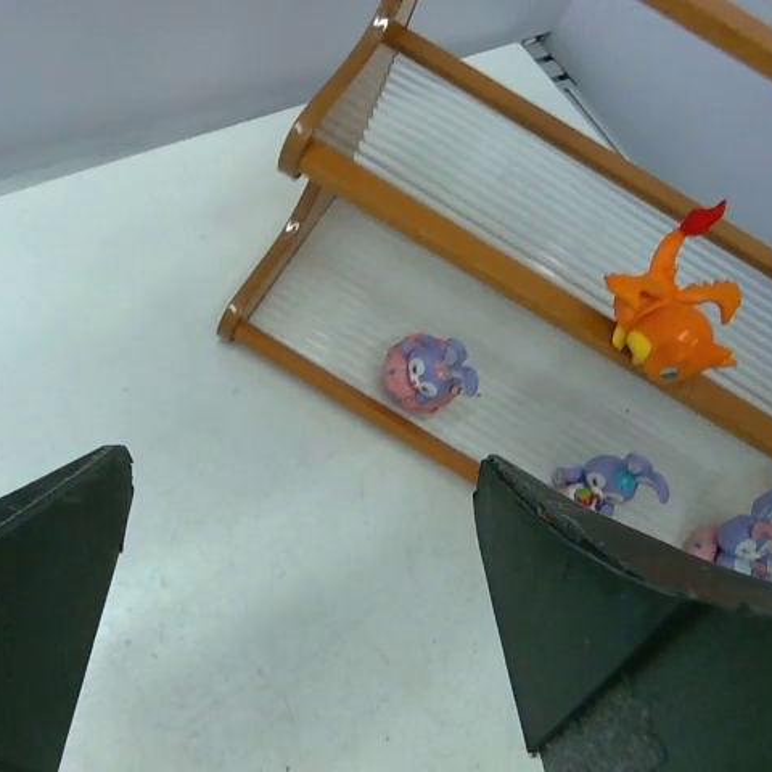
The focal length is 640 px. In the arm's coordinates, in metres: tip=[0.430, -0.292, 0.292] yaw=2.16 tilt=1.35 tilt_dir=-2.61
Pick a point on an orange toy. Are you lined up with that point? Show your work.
Orange toy: at (671, 316)
Spot straight below the gripper: (207, 610)
Gap right in the picture: about 0.202 m
Gap up in the picture: about 0.125 m
Picture right, in the arm's axes = (cos(yaw), sin(yaw)) = (cos(2.16), sin(2.16)) = (-0.556, 0.831)
Picture up, in the arm's axes = (-sin(yaw), cos(yaw)) = (-0.831, -0.556)
Move = gap right * picture right + gap up * picture up = 0.202 * (-0.556, 0.831) + 0.125 * (-0.831, -0.556) = (-0.216, 0.098) m
Target = tip + move = (0.430, -0.292) + (-0.216, 0.098) = (0.214, -0.194) m
Length of the move = sqrt((-0.216)^2 + 0.098^2) = 0.237 m
Lined up (within 0.02 m)? 0.237 >= 0.02, so no
